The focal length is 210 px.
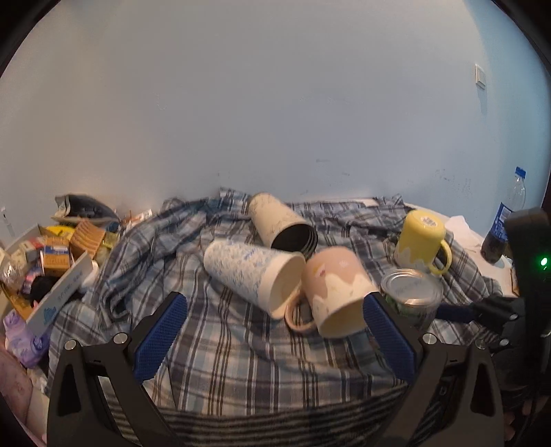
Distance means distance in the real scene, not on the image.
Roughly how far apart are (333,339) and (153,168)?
0.515 m

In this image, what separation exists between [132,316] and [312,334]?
9.58 inches

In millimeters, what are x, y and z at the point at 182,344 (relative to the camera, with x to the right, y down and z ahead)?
(-119, 145, 226)

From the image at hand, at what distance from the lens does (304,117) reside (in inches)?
17.07

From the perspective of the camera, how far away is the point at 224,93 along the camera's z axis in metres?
0.378

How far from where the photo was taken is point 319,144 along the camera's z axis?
47.5cm

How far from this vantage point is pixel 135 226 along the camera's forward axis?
325mm

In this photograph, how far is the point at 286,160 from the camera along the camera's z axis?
1.605ft

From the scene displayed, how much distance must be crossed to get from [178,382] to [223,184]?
43.2 cm

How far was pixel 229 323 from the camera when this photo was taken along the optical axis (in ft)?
0.779

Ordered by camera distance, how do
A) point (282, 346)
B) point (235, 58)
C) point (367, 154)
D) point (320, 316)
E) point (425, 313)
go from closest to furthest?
point (425, 313) → point (320, 316) → point (282, 346) → point (235, 58) → point (367, 154)

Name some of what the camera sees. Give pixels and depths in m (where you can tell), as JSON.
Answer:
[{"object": "plaid cloth", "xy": [213, 361], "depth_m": 0.211}, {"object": "dark soda bottle", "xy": [501, 227]}, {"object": "pink mug", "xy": [339, 292], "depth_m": 0.207}, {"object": "yellow mug", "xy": [422, 241], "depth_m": 0.284}]

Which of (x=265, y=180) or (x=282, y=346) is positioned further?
(x=265, y=180)

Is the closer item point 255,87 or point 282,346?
point 282,346

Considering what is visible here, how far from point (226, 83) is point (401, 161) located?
20.28 inches

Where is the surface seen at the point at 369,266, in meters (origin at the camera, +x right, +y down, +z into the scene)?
(0.164, 0.060, 0.340)

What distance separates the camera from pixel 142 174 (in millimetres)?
443

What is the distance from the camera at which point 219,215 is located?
46.4cm
